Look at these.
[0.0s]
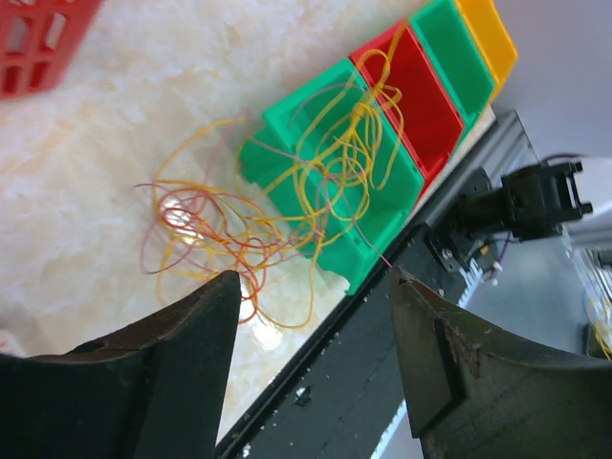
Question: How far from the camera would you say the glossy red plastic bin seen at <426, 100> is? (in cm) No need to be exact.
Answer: Approximately 44 cm.

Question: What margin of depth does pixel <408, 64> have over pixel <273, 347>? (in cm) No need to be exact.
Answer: Approximately 9 cm.

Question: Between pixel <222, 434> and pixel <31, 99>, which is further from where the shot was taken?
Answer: Pixel <222, 434>.

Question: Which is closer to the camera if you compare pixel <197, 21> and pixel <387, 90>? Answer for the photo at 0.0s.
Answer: Pixel <197, 21>.

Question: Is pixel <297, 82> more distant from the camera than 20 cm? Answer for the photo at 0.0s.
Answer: Yes.

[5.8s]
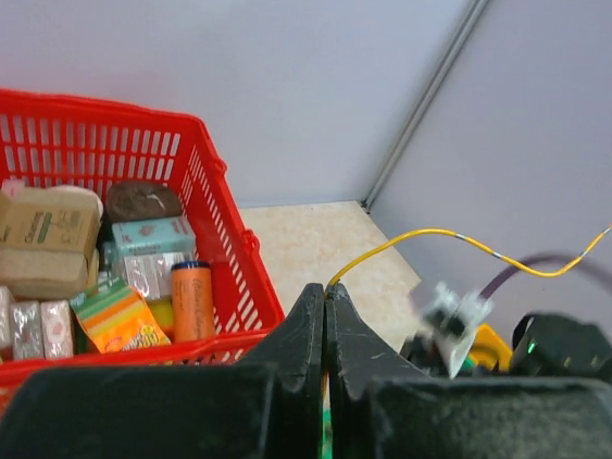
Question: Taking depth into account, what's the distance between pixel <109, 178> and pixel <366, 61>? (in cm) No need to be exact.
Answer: Approximately 55 cm.

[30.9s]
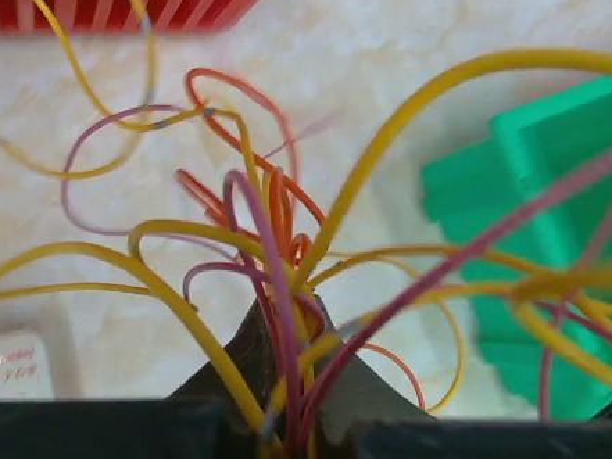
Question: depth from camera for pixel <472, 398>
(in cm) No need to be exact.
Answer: Approximately 32 cm.

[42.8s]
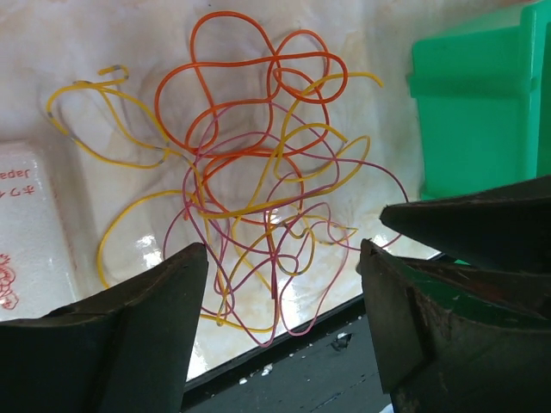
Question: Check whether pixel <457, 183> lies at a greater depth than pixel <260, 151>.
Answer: Yes.

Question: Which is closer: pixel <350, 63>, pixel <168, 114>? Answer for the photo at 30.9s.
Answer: Pixel <168, 114>.

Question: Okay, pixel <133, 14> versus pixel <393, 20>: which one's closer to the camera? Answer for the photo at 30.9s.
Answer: Pixel <133, 14>.

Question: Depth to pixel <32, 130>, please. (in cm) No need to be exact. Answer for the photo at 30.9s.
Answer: Approximately 25 cm.

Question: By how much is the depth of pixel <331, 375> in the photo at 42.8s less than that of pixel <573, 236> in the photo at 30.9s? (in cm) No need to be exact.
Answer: 10 cm.

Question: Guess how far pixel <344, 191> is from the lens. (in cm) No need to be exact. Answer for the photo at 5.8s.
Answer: Approximately 116 cm.

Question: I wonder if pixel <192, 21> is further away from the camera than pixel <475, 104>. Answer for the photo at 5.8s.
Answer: No.

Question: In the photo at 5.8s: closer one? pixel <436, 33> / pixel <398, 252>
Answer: Pixel <436, 33>.

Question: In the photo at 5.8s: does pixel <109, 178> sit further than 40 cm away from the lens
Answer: Yes.

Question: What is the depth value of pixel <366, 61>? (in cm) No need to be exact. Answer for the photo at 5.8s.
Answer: Approximately 89 cm.

